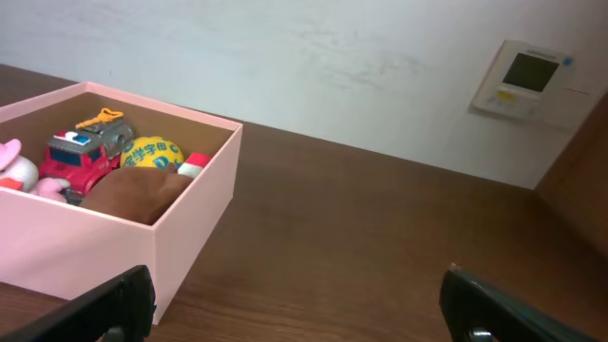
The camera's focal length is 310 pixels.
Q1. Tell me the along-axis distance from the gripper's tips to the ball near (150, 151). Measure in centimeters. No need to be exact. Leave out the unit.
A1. 23

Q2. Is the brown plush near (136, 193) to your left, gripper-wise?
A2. Yep.

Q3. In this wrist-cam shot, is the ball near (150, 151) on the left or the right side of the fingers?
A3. left

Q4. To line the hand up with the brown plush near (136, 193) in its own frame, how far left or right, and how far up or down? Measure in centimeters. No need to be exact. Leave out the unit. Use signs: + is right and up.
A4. -14, -5

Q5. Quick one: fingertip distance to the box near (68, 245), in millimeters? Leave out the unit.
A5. 189

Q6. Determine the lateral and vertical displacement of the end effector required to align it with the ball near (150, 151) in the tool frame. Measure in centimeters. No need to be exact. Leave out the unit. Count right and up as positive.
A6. -16, -5

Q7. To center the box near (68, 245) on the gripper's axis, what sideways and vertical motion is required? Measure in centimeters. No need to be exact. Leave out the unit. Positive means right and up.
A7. -15, -6

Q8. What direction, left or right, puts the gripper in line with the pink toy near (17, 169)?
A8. left

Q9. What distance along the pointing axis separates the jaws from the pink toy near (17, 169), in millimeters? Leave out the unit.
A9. 140

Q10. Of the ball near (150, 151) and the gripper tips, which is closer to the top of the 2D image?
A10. The ball near (150, 151).

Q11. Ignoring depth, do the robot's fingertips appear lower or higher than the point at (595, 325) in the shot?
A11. Higher.

